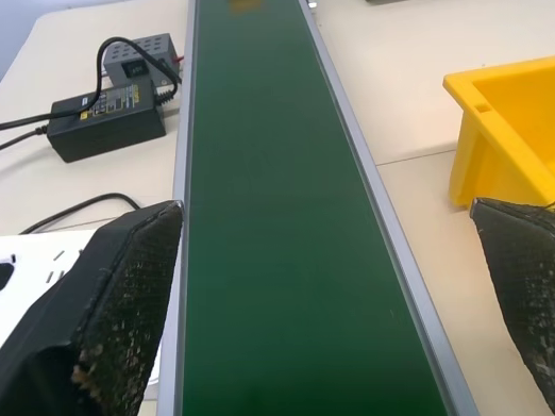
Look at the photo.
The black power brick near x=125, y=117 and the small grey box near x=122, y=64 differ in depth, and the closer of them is the black power brick.
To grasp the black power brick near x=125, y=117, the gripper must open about 43 millimeters.
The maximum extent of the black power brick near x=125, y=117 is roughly 87 millimeters.
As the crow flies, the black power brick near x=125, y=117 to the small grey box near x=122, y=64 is 83 millimeters.
